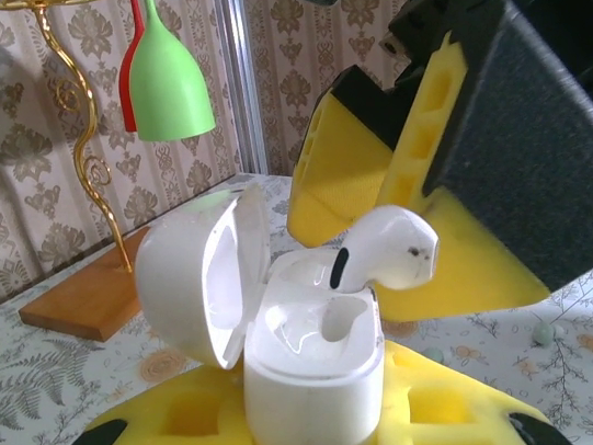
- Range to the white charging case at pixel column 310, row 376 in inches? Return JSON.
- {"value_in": 2.1}
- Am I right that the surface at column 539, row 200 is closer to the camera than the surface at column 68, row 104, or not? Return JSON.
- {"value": true}
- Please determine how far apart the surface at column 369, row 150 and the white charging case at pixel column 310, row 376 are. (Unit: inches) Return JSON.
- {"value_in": 5.6}
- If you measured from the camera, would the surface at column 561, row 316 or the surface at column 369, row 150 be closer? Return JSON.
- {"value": "surface at column 369, row 150"}
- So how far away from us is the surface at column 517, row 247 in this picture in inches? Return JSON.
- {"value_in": 3.2}
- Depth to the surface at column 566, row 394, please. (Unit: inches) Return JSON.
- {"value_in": 12.3}
